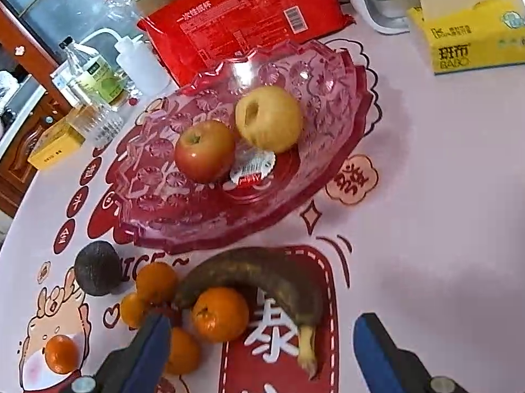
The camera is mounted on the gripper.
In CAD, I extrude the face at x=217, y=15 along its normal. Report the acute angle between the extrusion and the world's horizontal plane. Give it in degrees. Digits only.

6

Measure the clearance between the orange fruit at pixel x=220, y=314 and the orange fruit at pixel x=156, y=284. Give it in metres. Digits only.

0.049

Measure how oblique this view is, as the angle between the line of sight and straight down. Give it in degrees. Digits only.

44

